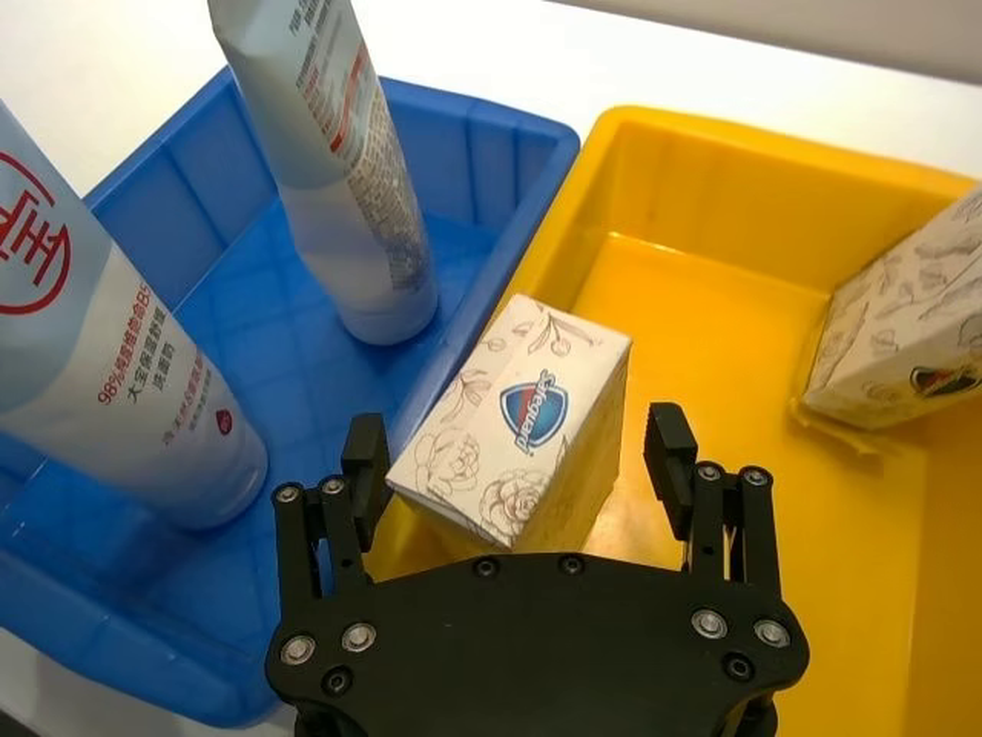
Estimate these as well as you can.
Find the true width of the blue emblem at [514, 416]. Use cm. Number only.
1.4
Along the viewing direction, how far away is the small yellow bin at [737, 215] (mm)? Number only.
264
